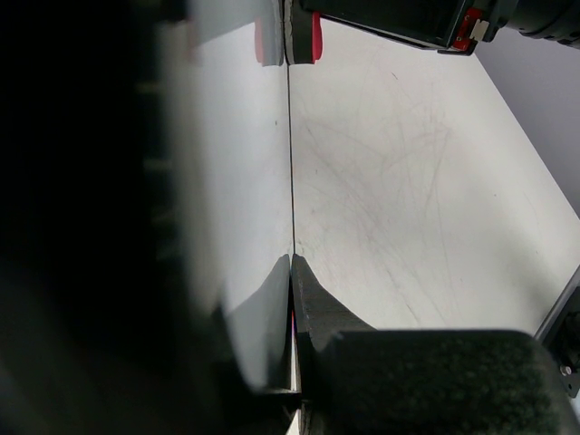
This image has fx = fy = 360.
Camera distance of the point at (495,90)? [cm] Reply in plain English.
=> Relative to the camera, the point at (495,90) sits at a depth of 68.9 centimeters.
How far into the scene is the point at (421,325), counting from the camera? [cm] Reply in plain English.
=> The range from the camera to the point at (421,325) is 39.1 centimeters.
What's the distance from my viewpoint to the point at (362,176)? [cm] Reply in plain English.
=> The camera sees the point at (362,176) at a depth of 42.4 centimeters.
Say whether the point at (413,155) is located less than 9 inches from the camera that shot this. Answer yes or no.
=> No.
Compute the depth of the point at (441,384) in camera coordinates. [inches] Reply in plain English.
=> From where the picture was taken, the point at (441,384) is about 1.0 inches away.
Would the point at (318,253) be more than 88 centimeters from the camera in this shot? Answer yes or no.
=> No.
